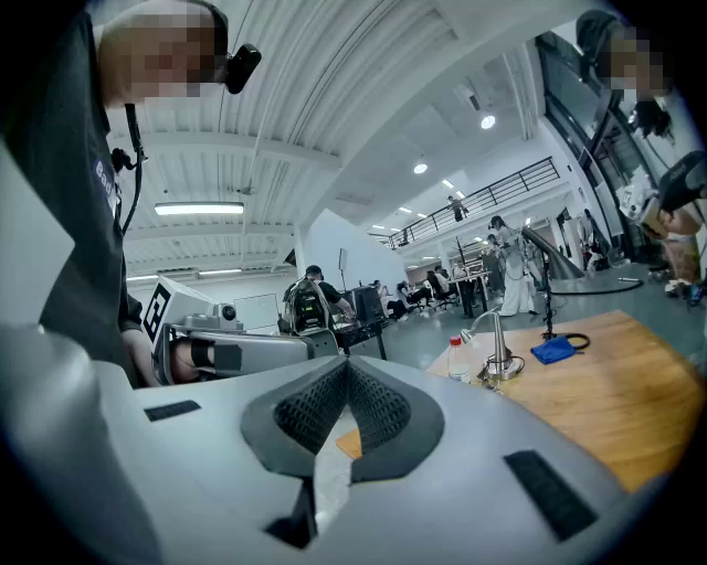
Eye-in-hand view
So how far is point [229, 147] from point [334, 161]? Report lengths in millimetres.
about 1196 millimetres
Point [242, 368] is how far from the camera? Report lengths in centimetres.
about 10.3 centimetres
